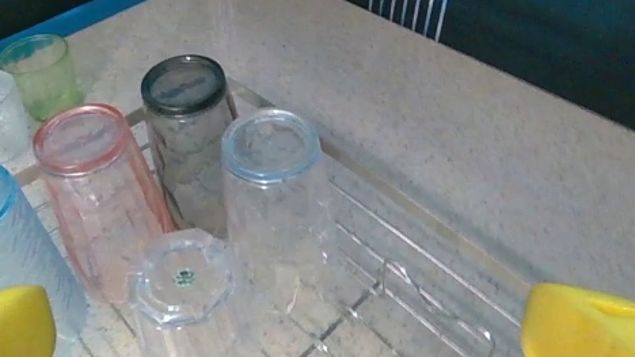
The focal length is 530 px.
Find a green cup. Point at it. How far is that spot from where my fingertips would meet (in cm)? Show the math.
Where the fingertips would meet: pixel (286, 312), depth ~ 9.3 cm
Green cup: pixel (40, 63), depth ~ 59.2 cm
Ahead = object depth - fingertip depth = 59.2 - 9.3 = 49.9 cm
Right of the fingertips ~ -26.9 cm
Down from the fingertips ~ -9.3 cm
Distance = sqrt(ahead**2 + right**2 + down**2) = sqrt(49.9**2 + (-26.9)**2 + (-9.3)**2) = 57.4 cm
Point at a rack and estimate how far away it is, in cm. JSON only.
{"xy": [410, 348], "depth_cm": 39.4}
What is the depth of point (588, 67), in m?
0.559
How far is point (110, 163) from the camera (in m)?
0.330
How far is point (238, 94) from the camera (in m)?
0.612
